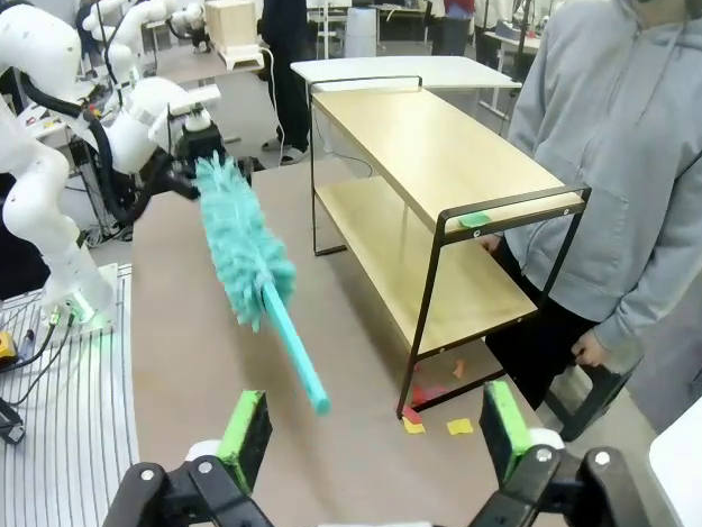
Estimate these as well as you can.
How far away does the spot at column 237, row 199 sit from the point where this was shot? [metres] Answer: 0.475
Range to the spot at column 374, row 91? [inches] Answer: 24.7
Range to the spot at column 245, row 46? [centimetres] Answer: 200.9
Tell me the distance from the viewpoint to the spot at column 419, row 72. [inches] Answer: 78.0
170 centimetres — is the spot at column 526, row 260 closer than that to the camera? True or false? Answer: true
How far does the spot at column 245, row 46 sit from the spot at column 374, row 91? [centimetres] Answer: 178.8
